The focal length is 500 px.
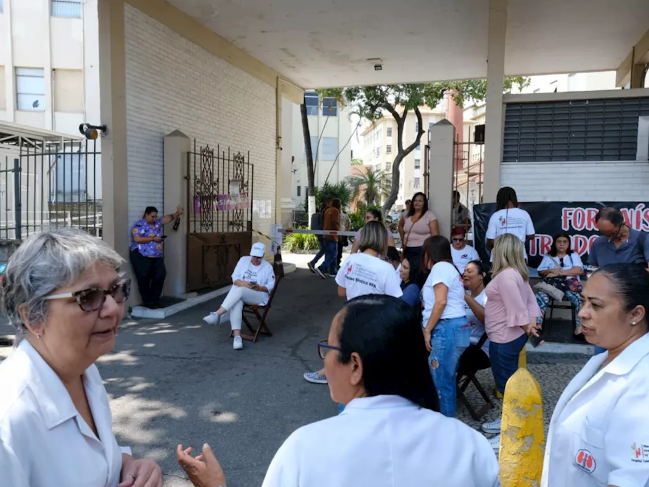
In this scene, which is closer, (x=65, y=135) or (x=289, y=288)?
(x=289, y=288)

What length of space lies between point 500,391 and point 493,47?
5.28m

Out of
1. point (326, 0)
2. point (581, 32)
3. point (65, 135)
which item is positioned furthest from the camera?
point (65, 135)

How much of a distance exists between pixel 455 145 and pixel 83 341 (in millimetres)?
6886

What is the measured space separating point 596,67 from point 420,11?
262 inches

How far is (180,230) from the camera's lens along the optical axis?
875cm

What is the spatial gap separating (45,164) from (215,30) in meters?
8.14

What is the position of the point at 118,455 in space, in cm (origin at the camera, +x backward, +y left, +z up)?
(-153, 63, -64)

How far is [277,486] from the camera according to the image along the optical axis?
1.17m

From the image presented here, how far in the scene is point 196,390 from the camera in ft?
15.8

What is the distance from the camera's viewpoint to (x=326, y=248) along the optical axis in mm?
12118

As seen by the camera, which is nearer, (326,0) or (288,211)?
(326,0)

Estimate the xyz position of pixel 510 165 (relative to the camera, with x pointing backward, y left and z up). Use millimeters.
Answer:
(-7194, -2700, 1133)

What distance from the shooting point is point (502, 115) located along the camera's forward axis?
7.10 metres

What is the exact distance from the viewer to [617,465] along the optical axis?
1630 millimetres

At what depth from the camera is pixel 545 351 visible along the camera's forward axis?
240 inches

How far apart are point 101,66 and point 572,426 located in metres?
7.59

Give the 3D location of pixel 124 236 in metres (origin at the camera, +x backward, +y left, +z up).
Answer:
(-7.74, 3.07, 0.11)

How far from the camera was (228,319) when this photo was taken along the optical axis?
7062 millimetres

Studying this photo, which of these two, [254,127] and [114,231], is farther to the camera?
[254,127]

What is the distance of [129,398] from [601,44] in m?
11.4

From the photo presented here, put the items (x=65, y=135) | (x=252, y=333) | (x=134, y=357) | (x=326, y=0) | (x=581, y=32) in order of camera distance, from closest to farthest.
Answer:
1. (x=134, y=357)
2. (x=252, y=333)
3. (x=326, y=0)
4. (x=581, y=32)
5. (x=65, y=135)

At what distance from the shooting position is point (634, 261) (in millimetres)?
4392
